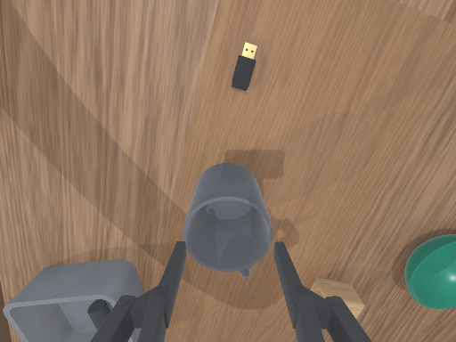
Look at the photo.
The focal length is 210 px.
Getting the TCP in line with the USB stick near [244, 67] takes 0.5 inches to the right and 4.7 inches up.
In the gripper's forward direction, the gap from the tips to the mug near [227, 222] measures 4.2 inches.
Lining the jaws up with the plug near [98, 312] requires a translation of 7.2 inches to the left and 7.4 inches down.
